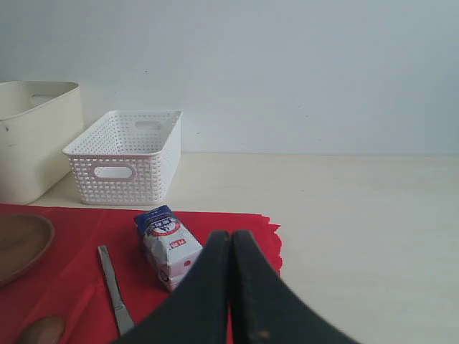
**Question:** Cutting the print down the middle and keeping only the left piece, would you still have most of the plate near x=26, y=233?
(A) yes (B) no
**Answer:** (A) yes

**Question:** If the gripper is at the image centre, which way, right or left, must it move in the image to get away from the red cloth near x=64, y=286?
(A) left (B) right
**Answer:** (B) right

**Question:** To reach the knife near x=125, y=322 from the image centre, should the gripper move away from or towards the image's left edge?
(A) away from (B) towards
**Answer:** (B) towards

